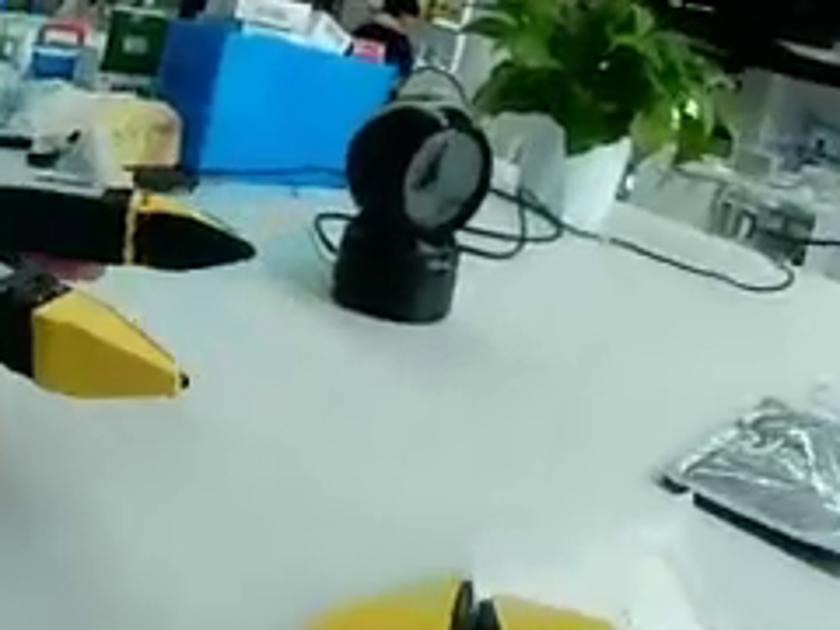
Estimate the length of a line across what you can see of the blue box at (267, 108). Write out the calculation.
Actual size: about 13.6 cm
Edge pixels: (250, 172), (286, 40)
Size in the image = sqrt((286 - 250)^2 + (172 - 40)^2) = 137 px
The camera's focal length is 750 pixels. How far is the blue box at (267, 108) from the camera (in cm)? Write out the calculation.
Depth = focal length * actual size / size in the image = 750 * 13.6 / 137 = 74.5 cm
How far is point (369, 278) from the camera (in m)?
0.45
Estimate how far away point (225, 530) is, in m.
0.22
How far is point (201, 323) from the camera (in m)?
0.38
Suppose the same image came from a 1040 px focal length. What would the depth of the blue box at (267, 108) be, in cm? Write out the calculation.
Depth = focal length * actual size / size in the image = 1040 * 13.6 / 137 = 103.2 cm
